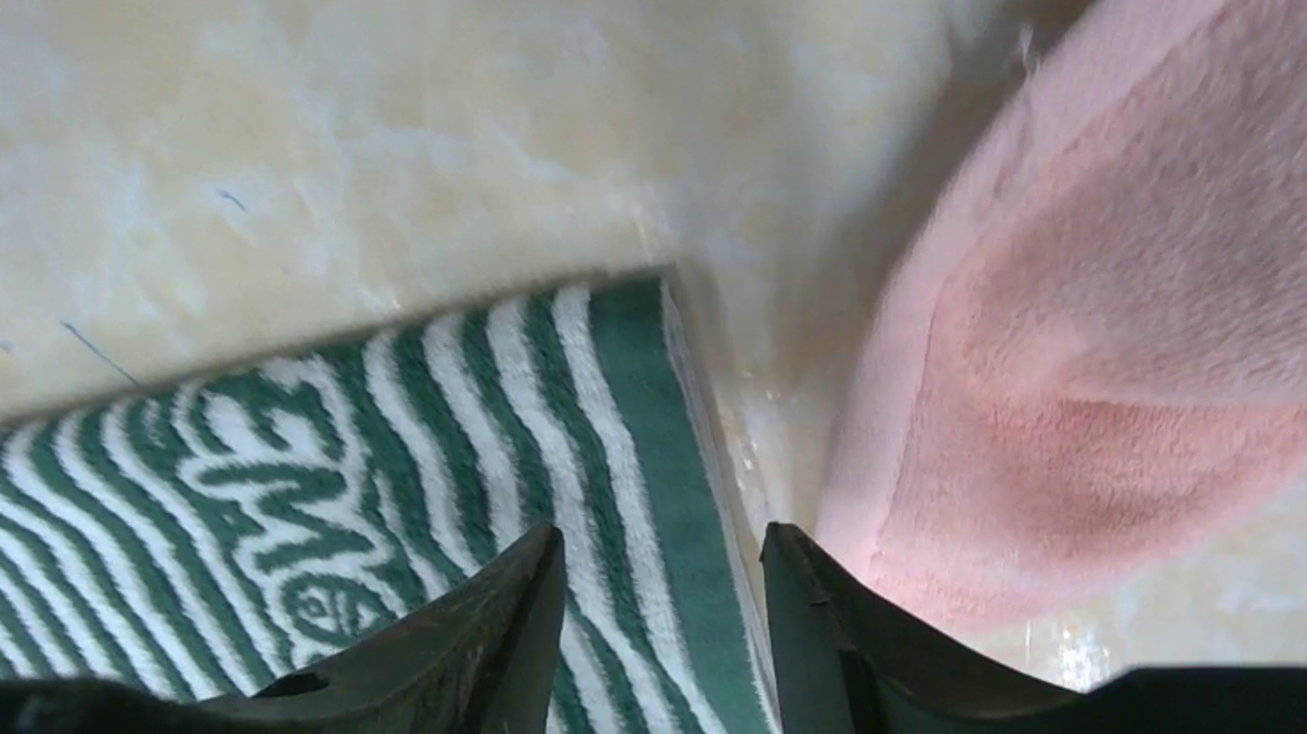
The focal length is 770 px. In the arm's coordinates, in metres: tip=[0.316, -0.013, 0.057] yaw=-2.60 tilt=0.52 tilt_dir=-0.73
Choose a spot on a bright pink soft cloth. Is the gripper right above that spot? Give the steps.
Bright pink soft cloth: pixel (1159, 317)
Going straight down, the gripper lands at: (699, 452)
Error right in the picture: about 0.080 m
Error up in the picture: about 0.046 m
Picture right, in the arm's axes = (cos(yaw), sin(yaw)) = (cos(-2.60), sin(-2.60)) = (-0.857, -0.516)
Picture up, in the arm's axes = (-sin(yaw), cos(yaw)) = (0.516, -0.857)
Move = error right * picture right + error up * picture up = 0.080 * (-0.857, -0.516) + 0.046 * (0.516, -0.857) = (-0.045, -0.081) m
Target = tip + move = (0.316, -0.013) + (-0.045, -0.081) = (0.271, -0.094) m
Length of the move = sqrt((-0.045)^2 + (-0.081)^2) = 0.093 m
Lined up (within 0.02 m)? 0.093 >= 0.02, so no
